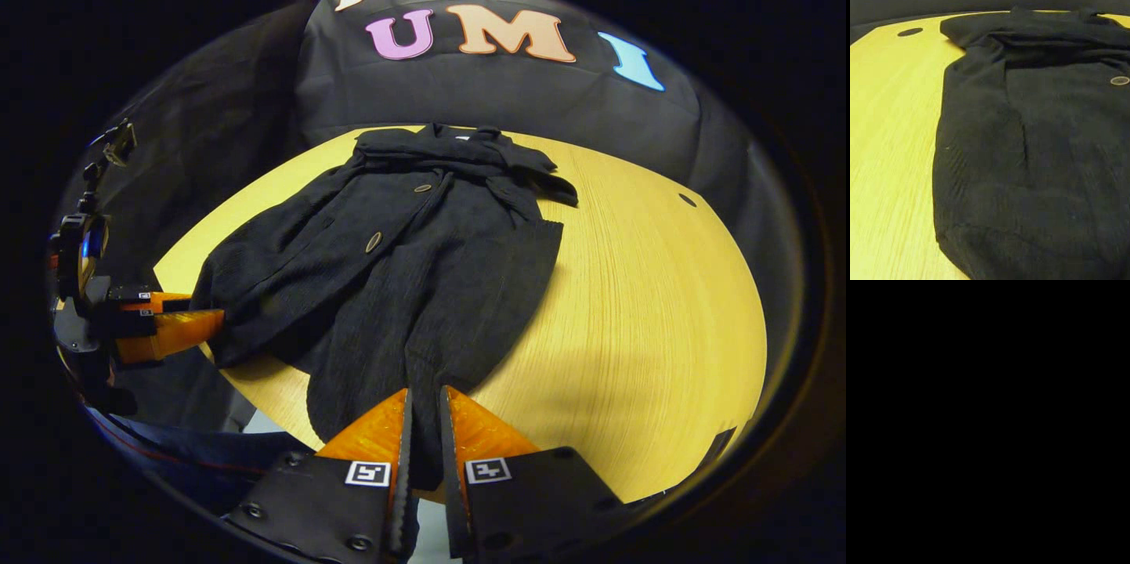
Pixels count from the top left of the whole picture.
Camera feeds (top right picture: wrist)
Question: Which has the larger depth value, pixel column 952, row 88 or the garment at column 1084, row 199?
Answer: Pixel column 952, row 88 is more distant.

Question: If I'm looking through this camera, how far away is pixel column 1121, row 57? Measure in centimeters.
Answer: Roughly 31cm.

Question: Which of the two, pixel column 934, row 264 or pixel column 863, row 204, is further from the camera?
Answer: It's pixel column 863, row 204.

Question: Any idea how far the garment at column 1084, row 199 is from pixel column 894, row 149? Measure in centimeters.
Answer: My estimate is 16cm.

Question: distance from camera to pixel column 1083, row 166? Measure in centimeters.
Answer: 18cm, roughly.

Question: How far back from the lens is pixel column 894, row 149? Measure in centimeters.
Answer: Looks like 24cm.

Question: Quick one: depth of pixel column 1109, row 10? Measure in centimeters.
Answer: It's 69cm away.

